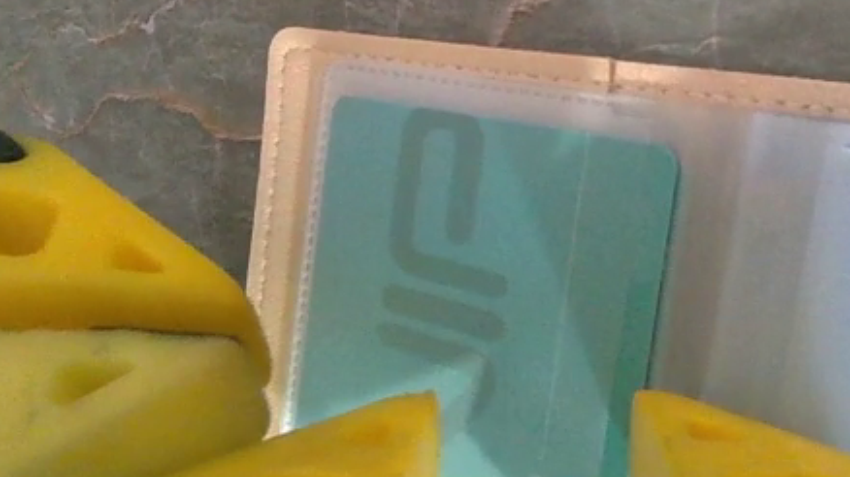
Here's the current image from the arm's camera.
From where the fingers are now, what move reaches the teal card at (493, 251)? Give all three directions. Roughly is fine. Use a full sentence. To touch the teal card at (493, 251), the robot must shift its gripper 0 inches left, 0 inches up and 1 inch forward.
